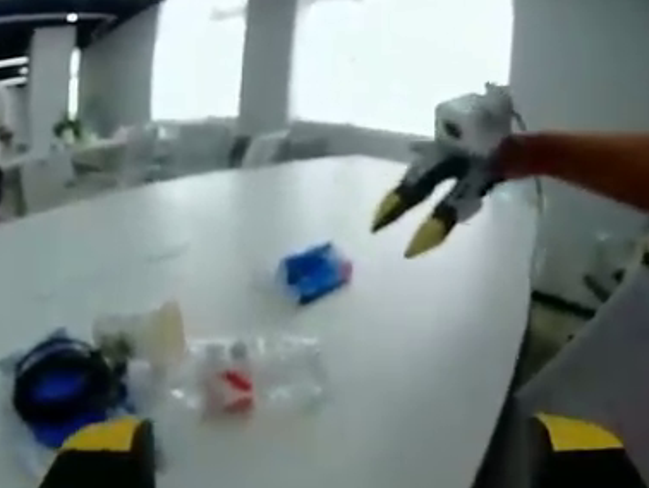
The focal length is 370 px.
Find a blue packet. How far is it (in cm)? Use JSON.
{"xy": [313, 272], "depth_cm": 53.5}
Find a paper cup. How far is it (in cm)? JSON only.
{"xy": [145, 330], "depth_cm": 30.3}
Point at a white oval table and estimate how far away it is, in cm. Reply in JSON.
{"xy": [342, 380], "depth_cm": 35.2}
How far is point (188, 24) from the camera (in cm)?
321.6
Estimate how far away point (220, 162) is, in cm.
257.0
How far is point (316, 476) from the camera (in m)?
0.24
